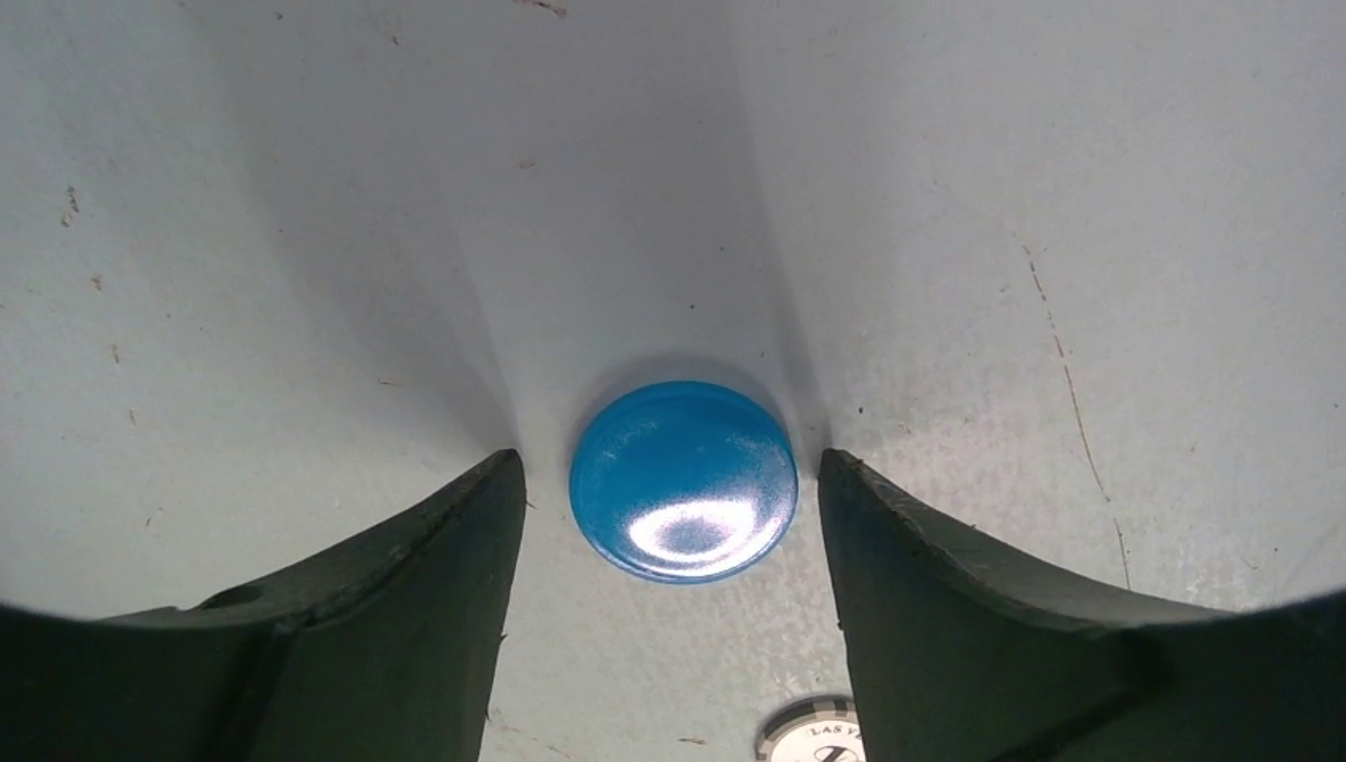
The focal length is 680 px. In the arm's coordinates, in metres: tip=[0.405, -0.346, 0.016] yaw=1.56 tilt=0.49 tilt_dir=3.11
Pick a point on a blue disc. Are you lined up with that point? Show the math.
Blue disc: pixel (683, 481)
Where the gripper would land: (669, 464)
Offset right in the image ≈ 0.002 m
Offset up in the image ≈ -0.001 m
Image right, in the arm's axes = (cos(yaw), sin(yaw)) = (cos(1.56), sin(1.56)) = (0.011, 1.000)
Image up, in the arm's axes = (-sin(yaw), cos(yaw)) = (-1.000, 0.011)
Move = offset right × image right + offset up × image up = 0.002 × (0.011, 1.000) + (-0.001) × (-1.000, 0.011) = (0.001, 0.002) m
Target = tip + move = (0.405, -0.346) + (0.001, 0.002) = (0.406, -0.344) m
Length of the move = √(0.001² + 0.002²) = 0.002 m
Lined up (within 0.02 m)? 0.002 < 0.02, so yes
